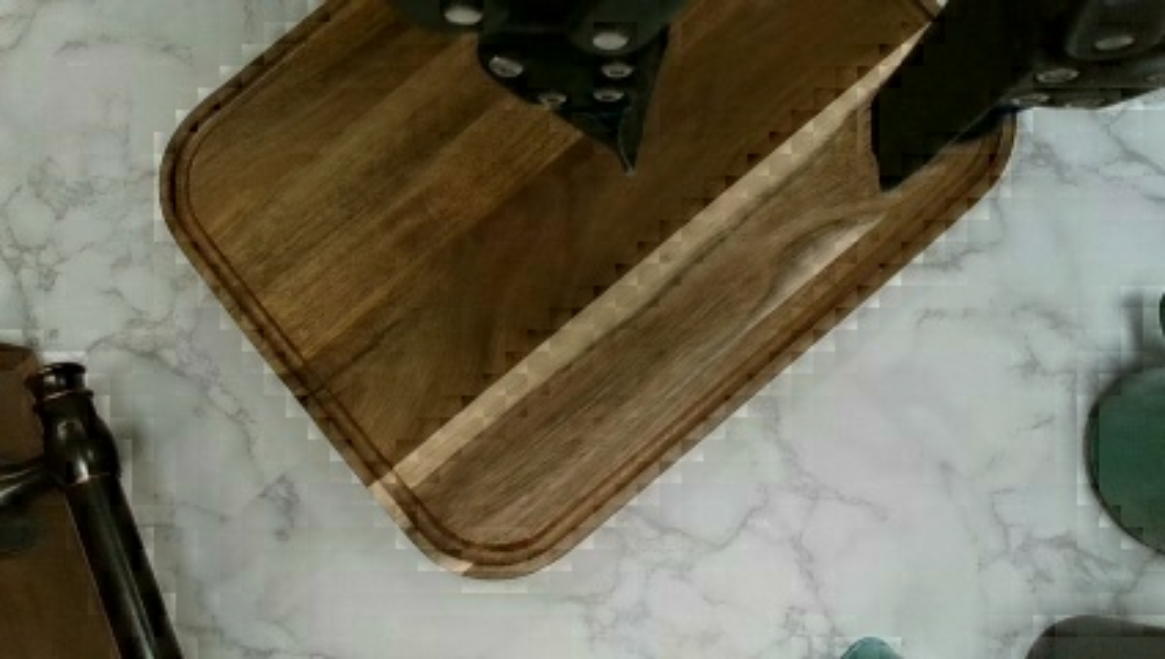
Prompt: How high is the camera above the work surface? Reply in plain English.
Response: The camera is at 445 millimetres.

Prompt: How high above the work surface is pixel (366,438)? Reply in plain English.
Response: Its height is 18 millimetres.

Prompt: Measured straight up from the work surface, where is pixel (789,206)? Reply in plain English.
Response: Its height is 24 millimetres.

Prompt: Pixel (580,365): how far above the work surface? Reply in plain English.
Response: It's 20 millimetres up.

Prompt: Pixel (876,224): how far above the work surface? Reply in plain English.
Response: It's 21 millimetres up.

